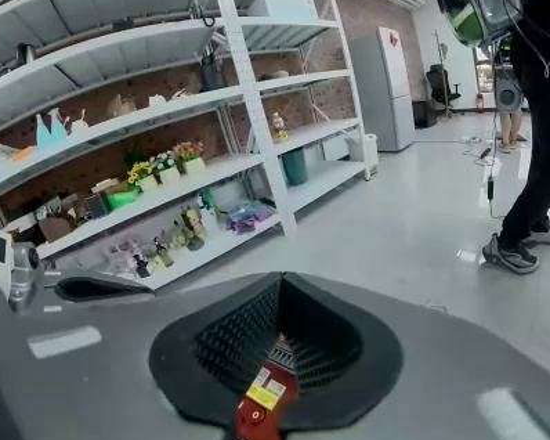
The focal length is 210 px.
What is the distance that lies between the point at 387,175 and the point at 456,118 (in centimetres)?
294.9

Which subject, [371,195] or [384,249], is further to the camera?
[371,195]

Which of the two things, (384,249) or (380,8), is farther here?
(380,8)

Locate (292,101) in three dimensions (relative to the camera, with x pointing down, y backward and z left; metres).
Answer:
(-1.129, -1.801, -0.159)

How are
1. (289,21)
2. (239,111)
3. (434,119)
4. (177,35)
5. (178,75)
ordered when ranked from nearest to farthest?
1. (177,35)
2. (289,21)
3. (178,75)
4. (239,111)
5. (434,119)

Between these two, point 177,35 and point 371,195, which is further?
point 371,195

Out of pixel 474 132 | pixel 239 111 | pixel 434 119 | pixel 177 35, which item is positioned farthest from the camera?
pixel 434 119

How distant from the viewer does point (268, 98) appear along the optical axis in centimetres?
167.4

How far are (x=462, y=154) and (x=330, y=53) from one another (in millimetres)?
1813

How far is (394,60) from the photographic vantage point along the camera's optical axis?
65.28 inches

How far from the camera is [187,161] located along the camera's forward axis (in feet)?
3.81

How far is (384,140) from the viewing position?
7.077 ft

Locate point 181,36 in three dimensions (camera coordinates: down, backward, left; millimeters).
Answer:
(-915, -785, 505)

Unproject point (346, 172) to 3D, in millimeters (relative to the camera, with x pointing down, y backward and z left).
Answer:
(-377, -1606, -577)

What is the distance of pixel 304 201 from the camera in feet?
4.64

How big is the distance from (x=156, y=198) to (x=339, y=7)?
299.6 centimetres

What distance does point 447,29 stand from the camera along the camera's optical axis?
7.486 ft

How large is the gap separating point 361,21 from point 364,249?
3.12 m

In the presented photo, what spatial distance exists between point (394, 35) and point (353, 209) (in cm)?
209.8

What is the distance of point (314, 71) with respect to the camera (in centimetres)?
182.8

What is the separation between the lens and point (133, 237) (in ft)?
4.56

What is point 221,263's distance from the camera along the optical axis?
4.322 ft

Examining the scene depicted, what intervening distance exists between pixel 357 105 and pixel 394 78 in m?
0.91
